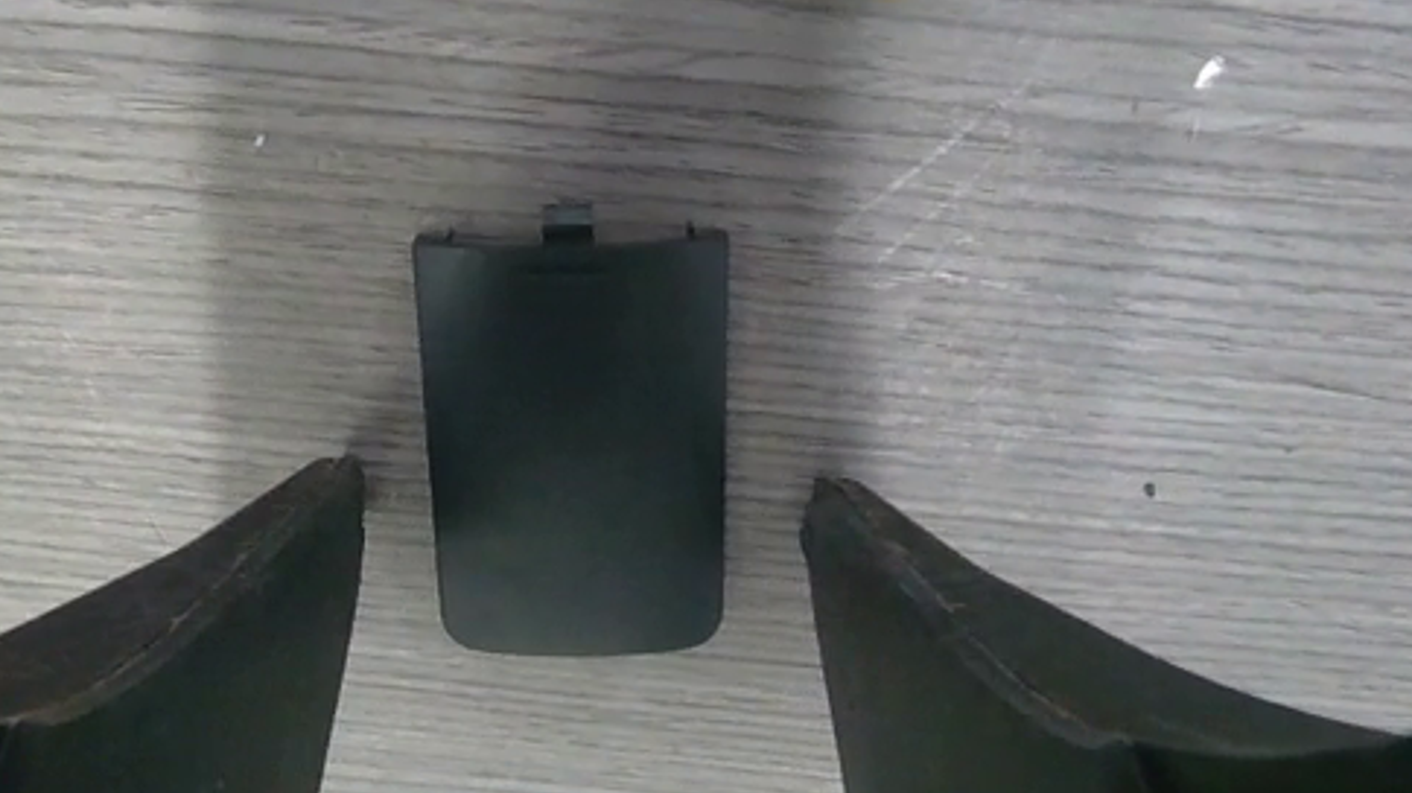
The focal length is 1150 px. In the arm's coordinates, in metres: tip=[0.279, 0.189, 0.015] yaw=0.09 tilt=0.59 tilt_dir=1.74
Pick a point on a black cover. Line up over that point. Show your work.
Black cover: pixel (576, 351)
Where the gripper would land: (581, 501)
Error right in the image ≈ 0.000 m
Error up in the image ≈ 0.022 m
Image right, in the arm's axes = (cos(yaw), sin(yaw)) = (cos(0.09), sin(0.09)) = (0.996, 0.090)
Image up, in the arm's axes = (-sin(yaw), cos(yaw)) = (-0.090, 0.996)
Move = error right × image right + error up × image up = 0.000 × (0.996, 0.090) + 0.022 × (-0.090, 0.996) = (-0.002, 0.022) m
Goal = tip + move = (0.279, 0.189) + (-0.002, 0.022) = (0.277, 0.211) m
Length of the move = √((-0.002)² + 0.022²) = 0.022 m
Lined up to begin with (within 0.02 m)? 0.022 ≥ 0.02, so no
